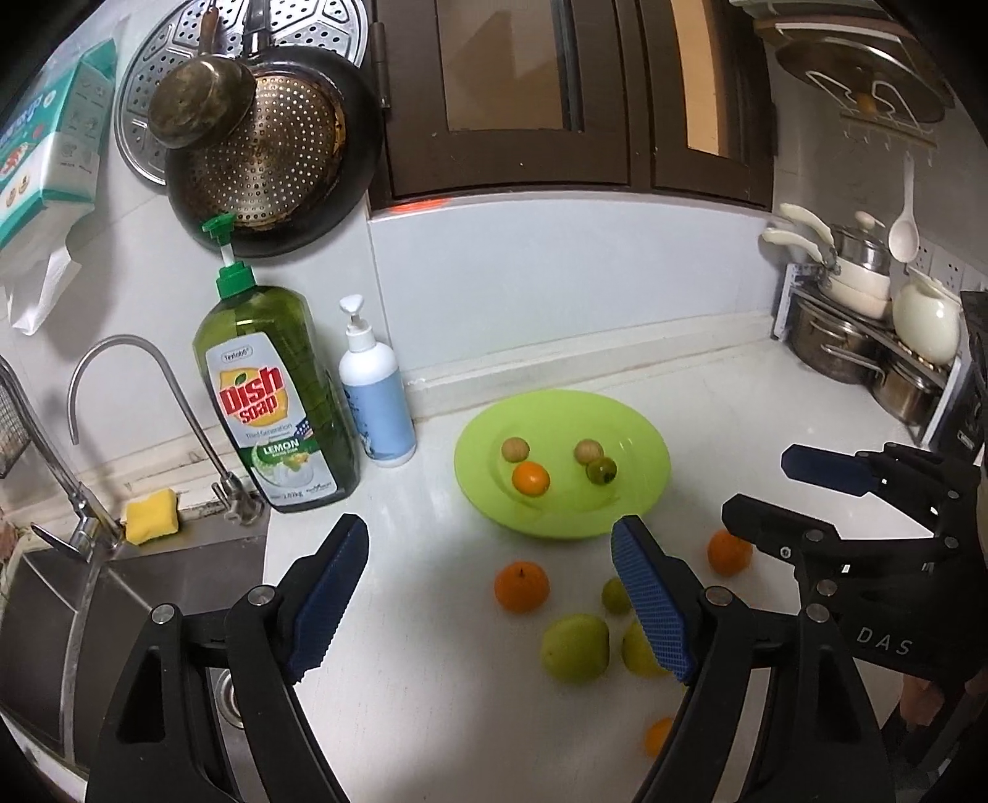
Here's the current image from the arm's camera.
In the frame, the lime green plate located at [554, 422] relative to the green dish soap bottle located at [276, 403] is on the right.
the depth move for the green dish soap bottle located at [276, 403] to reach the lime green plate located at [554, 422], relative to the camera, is farther
